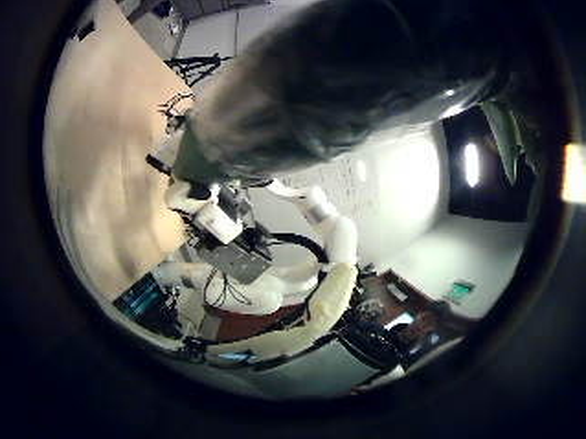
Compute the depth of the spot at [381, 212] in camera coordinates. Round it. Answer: approximately 108 centimetres
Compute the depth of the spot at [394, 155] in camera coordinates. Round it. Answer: approximately 92 centimetres
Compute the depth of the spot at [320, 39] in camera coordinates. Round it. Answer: approximately 1 centimetre
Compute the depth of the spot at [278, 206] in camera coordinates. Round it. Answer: approximately 113 centimetres
